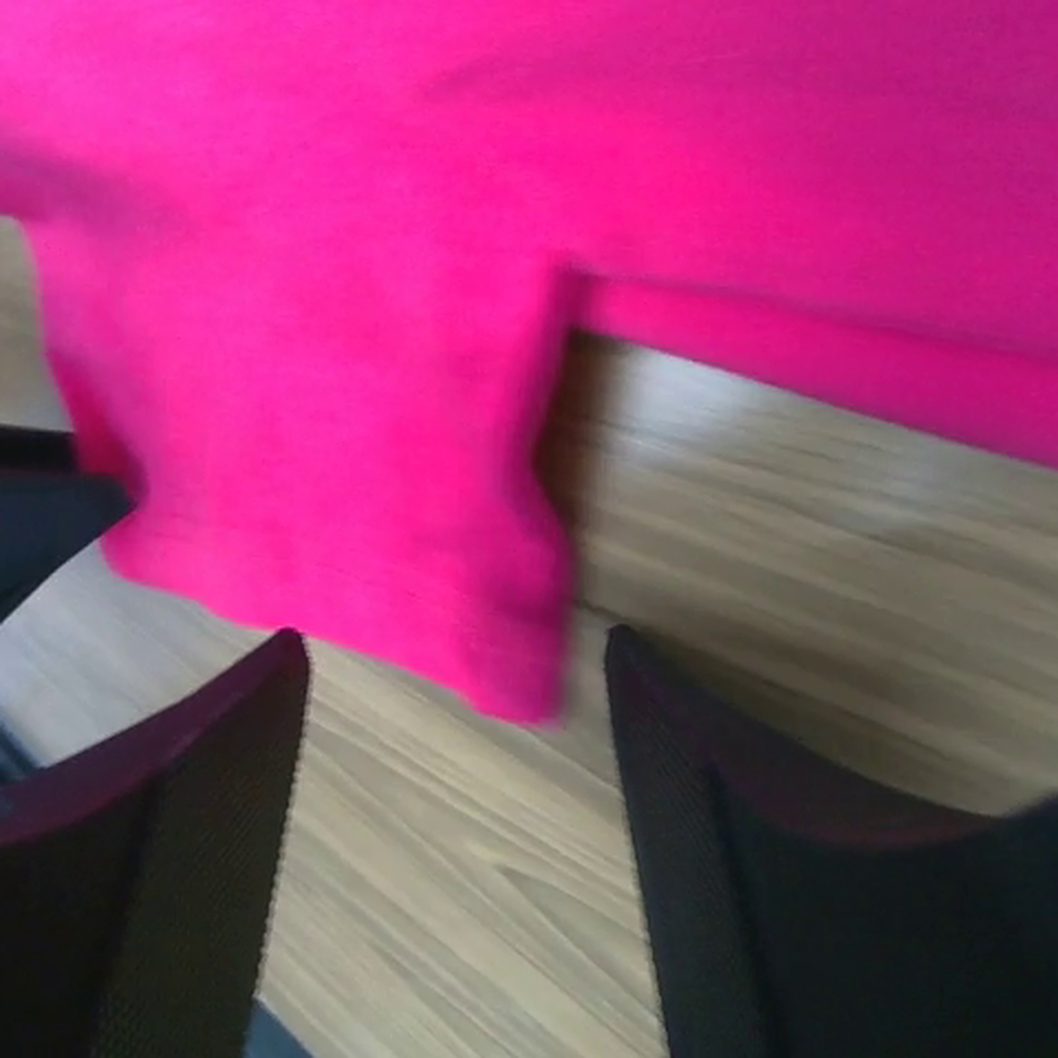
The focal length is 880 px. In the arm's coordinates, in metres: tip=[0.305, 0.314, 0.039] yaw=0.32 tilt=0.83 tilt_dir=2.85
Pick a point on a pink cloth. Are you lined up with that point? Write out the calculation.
Pink cloth: pixel (327, 225)
Spot straight below the gripper: (502, 619)
Gap right in the picture ~ -0.038 m
Gap up in the picture ~ 0.065 m
Picture right, in the arm's axes = (cos(yaw), sin(yaw)) = (cos(0.32), sin(0.32)) = (0.949, 0.315)
Picture up, in the arm's axes = (-sin(yaw), cos(yaw)) = (-0.315, 0.949)
Move = gap right * picture right + gap up * picture up = -0.038 * (0.949, 0.315) + 0.065 * (-0.315, 0.949) = (-0.057, 0.050) m
New position = tip + move = (0.305, 0.314) + (-0.057, 0.050) = (0.248, 0.364) m
Distance to move = sqrt((-0.057)**2 + 0.050**2) = 0.076 m
Lined up (within 0.02 m)? 0.076 >= 0.02, so no
